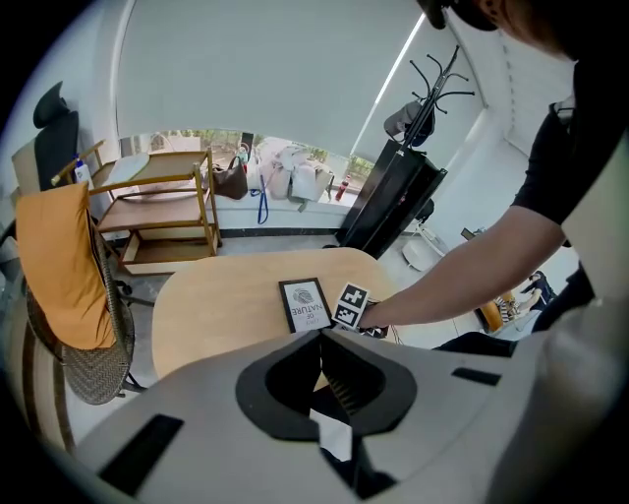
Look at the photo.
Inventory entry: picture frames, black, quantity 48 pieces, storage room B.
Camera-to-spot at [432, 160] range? The z-distance from the camera to the spot at [432, 160] is 142.5 cm.
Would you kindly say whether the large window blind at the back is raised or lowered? Mostly lowered
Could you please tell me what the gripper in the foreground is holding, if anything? The gripper does not appear to be holding anything.
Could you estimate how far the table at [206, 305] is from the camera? The photo places the table at [206, 305] at a depth of 36.6 cm.
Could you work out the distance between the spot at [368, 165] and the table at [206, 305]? The distance separating the spot at [368, 165] and the table at [206, 305] is roughly 183.6 cm.
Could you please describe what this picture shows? A fisheye view of a bright room shows a light wooden table with a framed sign on it, a person reaching in from the right, and a chair, a wooden cart and a coat stand around it.
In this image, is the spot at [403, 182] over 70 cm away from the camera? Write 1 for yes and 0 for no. 1
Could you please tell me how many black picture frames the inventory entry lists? The entry lists 48 pieces.
